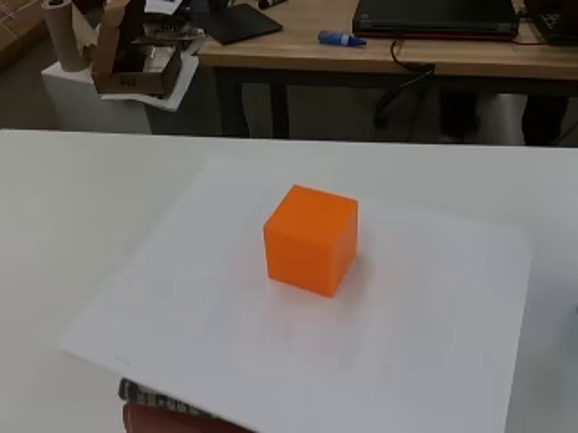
> Where in the image do you see a wooden desk, and how far from the camera (in inches)? Answer unknown if you can't see it.
(298, 49), 49.4 in
> Which is more close to camera, the surface at (181, 204) or the surface at (504, 193)?
the surface at (181, 204)
> Find the orange cube. Give the pixel, then the depth in inches. Answer unknown if you can't see it.
(309, 239), 13.8 in
